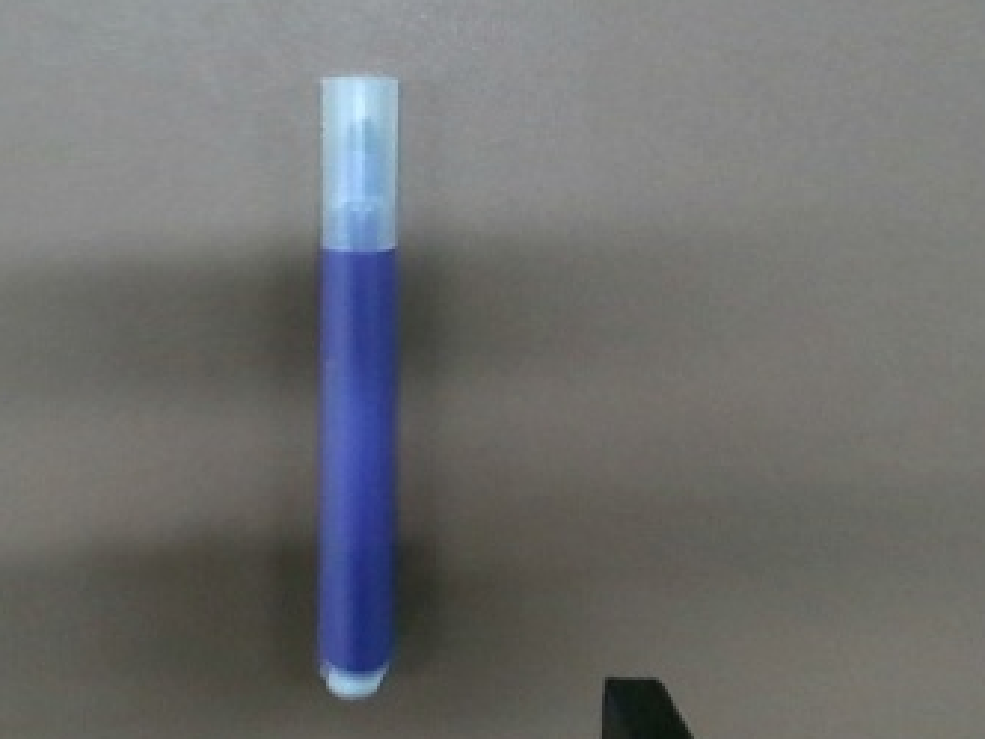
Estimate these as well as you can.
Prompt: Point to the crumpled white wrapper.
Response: I don't see a crumpled white wrapper.

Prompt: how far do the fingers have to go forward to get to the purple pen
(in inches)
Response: Depth-wise, along the approach, the purple pen lies in front of the fingers by 3.1 inches.

